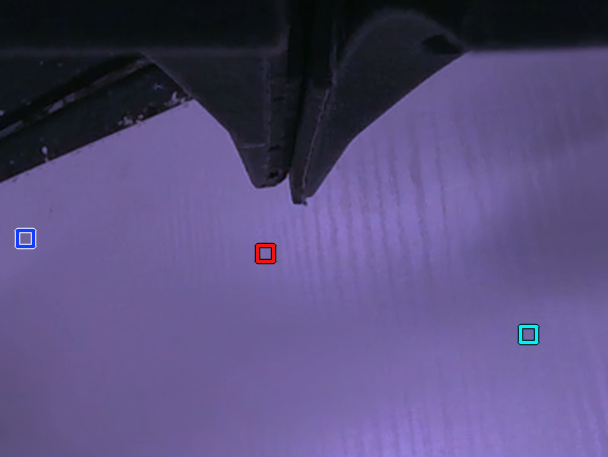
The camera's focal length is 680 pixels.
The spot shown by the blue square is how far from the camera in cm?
about 30.9 cm

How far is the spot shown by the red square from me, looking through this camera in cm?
about 23.7 cm

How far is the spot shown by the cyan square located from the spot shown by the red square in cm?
about 9.1 cm

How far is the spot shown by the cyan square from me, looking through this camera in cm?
about 18.9 cm

